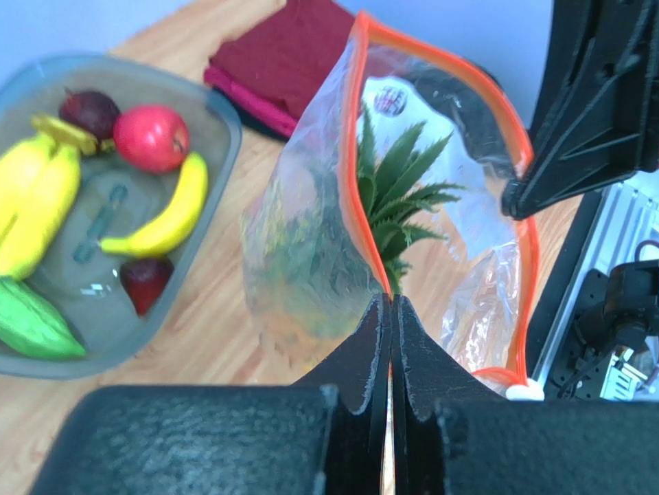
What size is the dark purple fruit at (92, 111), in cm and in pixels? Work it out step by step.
Actual size: about 5.9 cm
Edge pixels: (66, 97), (114, 124)
Size in the image = sqrt((114 - 66)^2 + (124 - 97)^2) = 55 px
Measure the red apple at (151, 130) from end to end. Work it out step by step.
Actual size: about 7.8 cm
Edge pixels: (151, 104), (151, 172)
Size in the image = 172 - 104 = 68 px
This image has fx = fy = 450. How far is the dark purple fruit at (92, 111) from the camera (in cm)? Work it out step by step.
Distance = focal length * actual size / size in the image = 450 * 5.9 / 55 = 48.3 cm
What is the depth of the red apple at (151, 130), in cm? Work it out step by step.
Distance = focal length * actual size / size in the image = 450 * 7.8 / 68 = 51.6 cm
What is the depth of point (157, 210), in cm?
53.8
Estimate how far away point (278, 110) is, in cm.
60.6
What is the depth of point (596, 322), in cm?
58.3
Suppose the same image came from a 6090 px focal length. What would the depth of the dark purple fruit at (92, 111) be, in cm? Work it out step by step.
Distance = focal length * actual size / size in the image = 6090 * 5.9 / 55 = 653.3 cm
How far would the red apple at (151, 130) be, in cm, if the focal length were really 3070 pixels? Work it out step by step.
Distance = focal length * actual size / size in the image = 3070 * 7.8 / 68 = 352.1 cm
